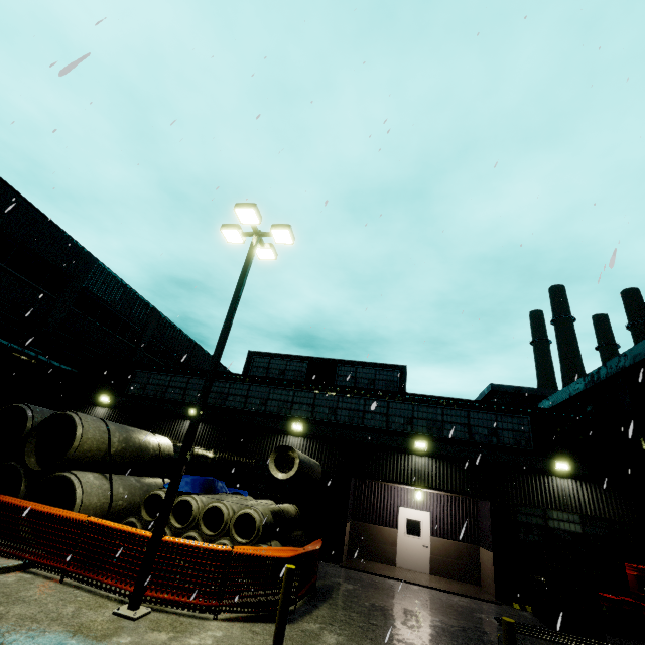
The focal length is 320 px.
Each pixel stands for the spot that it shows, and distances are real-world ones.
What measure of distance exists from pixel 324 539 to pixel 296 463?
590cm

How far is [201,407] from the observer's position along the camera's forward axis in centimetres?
810

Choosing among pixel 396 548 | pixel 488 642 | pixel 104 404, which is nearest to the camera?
pixel 488 642

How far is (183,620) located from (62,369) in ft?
66.9

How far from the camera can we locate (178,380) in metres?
19.3

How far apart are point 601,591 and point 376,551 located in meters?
8.61

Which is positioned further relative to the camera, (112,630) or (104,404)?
(104,404)

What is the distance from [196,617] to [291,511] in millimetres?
7204

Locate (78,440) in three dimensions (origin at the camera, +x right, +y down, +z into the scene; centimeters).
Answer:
(-805, 390, 1062)

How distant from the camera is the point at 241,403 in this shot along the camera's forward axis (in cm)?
1803

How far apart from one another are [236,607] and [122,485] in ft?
23.0

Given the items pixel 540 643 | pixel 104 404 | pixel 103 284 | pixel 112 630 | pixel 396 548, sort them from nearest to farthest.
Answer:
pixel 112 630, pixel 540 643, pixel 396 548, pixel 104 404, pixel 103 284

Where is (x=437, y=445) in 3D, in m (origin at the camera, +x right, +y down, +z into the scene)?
(5.49, 5.87, 15.34)

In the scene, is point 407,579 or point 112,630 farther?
point 407,579

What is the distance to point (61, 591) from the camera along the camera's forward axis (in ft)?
22.3

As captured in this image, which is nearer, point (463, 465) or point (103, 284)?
point (463, 465)

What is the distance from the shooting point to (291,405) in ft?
57.5

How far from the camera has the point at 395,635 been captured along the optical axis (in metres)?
7.64

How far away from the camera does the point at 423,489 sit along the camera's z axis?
14664 mm

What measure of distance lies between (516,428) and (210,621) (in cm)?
1444

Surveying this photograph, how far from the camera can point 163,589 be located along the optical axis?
686 centimetres

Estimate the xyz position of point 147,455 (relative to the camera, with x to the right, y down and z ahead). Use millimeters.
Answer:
(-7421, 5625, 13688)

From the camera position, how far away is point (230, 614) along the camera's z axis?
716 cm
